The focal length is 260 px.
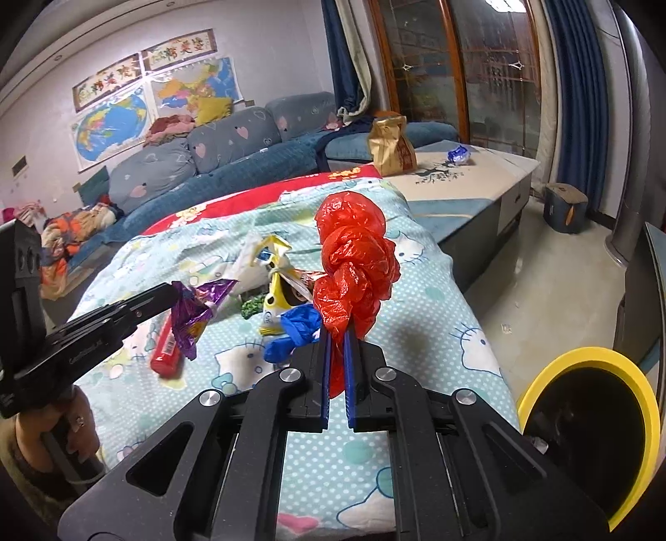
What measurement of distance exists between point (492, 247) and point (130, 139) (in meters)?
3.25

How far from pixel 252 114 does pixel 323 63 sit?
1256mm

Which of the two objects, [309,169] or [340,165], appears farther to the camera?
[309,169]

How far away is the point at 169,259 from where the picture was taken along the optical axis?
0.44m

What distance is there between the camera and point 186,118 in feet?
6.82

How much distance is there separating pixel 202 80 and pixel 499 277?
324.1 cm

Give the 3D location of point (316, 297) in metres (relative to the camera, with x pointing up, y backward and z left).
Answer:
(-0.016, -0.130, 0.008)

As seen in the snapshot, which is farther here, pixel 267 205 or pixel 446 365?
pixel 267 205

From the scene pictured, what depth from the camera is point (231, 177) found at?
1.85m

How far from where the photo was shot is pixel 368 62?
205.6 centimetres

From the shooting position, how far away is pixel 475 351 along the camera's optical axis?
19.5 centimetres

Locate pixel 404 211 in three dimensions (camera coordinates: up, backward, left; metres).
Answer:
(0.091, -0.416, -0.121)

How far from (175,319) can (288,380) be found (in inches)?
5.92

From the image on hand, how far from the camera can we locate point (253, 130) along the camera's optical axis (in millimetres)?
2342

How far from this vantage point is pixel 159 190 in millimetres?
1954

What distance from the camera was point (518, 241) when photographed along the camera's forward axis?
1.15 meters

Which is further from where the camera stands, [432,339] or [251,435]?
[432,339]

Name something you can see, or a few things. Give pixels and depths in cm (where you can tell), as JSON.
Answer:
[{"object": "wrapper", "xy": [198, 310], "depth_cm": 18.7}, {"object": "low table", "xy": [466, 183], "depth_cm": 84.4}, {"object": "yellow-rimmed black bin", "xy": [591, 420]}, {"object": "brown paper bag", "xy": [391, 146], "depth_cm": 93.3}, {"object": "crumpled red plastic bag", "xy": [354, 271], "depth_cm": 12.9}]
